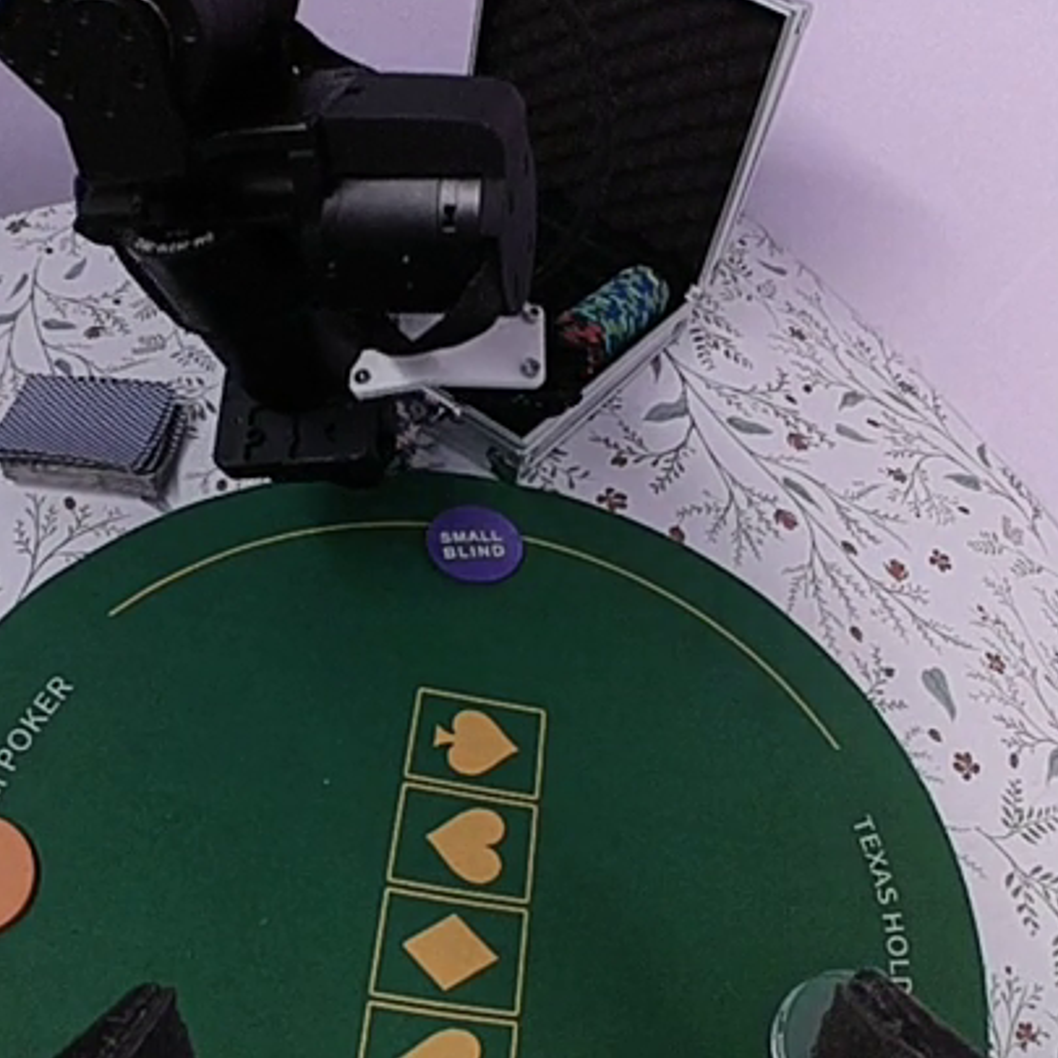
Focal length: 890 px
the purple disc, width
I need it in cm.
4.6
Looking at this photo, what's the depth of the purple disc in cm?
42.8
